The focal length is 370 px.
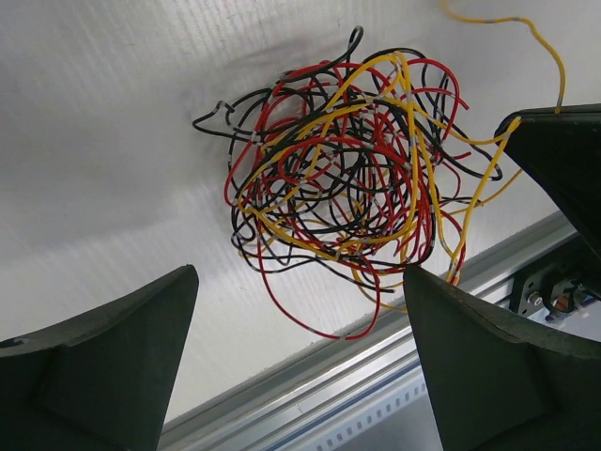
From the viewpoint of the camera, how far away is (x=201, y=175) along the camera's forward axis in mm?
161

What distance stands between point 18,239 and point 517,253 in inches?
13.36

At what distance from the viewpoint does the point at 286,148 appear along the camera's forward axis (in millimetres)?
143

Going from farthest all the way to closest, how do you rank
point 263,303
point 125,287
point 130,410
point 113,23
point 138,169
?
point 263,303 > point 125,287 > point 138,169 > point 113,23 > point 130,410

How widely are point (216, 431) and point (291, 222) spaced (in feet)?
0.626

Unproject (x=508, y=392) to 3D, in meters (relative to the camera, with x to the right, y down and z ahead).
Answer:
(0.044, 0.031, 0.072)

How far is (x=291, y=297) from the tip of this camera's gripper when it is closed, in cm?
7.7

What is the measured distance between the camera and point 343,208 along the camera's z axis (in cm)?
19.4

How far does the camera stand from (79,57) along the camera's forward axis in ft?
0.402

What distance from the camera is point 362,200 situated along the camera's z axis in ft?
0.607

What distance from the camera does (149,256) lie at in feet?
0.568

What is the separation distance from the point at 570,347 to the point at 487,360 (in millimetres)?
18

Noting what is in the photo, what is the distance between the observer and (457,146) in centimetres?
20.4

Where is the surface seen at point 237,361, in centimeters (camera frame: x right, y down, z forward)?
(-3.4, 7.9, 23.7)

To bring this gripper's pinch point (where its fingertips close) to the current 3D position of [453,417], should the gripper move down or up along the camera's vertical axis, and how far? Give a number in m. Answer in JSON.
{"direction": "down", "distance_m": 0.032}

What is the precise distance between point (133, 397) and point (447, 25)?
7.48 inches

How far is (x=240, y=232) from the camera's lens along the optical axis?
7.26 inches

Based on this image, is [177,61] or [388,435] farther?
[388,435]

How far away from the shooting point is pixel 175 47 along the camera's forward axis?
0.429 ft

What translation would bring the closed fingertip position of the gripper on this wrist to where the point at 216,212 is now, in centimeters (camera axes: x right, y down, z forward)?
(-3.3, -2.9, 2.4)

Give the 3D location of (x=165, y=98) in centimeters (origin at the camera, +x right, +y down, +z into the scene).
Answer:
(-4.7, -5.4, 13.9)

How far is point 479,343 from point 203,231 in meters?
0.129

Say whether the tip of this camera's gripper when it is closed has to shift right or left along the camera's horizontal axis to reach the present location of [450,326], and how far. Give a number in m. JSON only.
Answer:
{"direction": "right", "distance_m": 0.047}

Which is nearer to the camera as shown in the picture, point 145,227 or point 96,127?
point 96,127

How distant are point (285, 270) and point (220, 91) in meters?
0.103

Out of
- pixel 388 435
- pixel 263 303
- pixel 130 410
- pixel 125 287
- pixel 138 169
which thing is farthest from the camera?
pixel 388 435

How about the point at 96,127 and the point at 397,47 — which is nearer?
the point at 96,127
